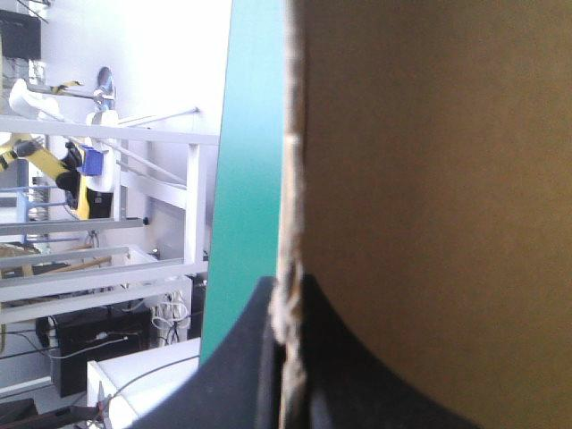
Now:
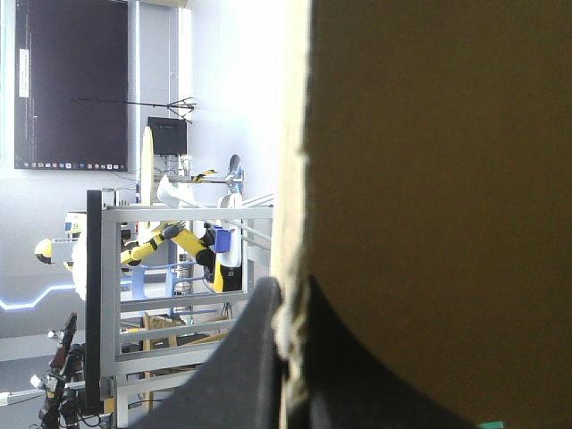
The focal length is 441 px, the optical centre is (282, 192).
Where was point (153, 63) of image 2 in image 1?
out of view
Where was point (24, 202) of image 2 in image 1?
out of view
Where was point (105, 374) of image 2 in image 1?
out of view
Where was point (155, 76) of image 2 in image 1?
out of view
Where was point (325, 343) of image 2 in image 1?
on the gripper
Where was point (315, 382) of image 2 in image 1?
on the gripper
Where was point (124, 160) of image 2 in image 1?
out of view
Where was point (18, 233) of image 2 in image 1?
out of view
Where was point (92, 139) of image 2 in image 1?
out of view
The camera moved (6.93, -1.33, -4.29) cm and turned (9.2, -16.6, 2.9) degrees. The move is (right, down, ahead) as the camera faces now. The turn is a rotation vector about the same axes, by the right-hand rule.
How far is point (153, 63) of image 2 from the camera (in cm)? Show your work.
Match in image 1: out of view, so can't triangulate
Estimated depth ~ 578.4 cm
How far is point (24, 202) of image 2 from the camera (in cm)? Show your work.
Match in image 1: out of view, so can't triangulate
Estimated depth ~ 514.4 cm
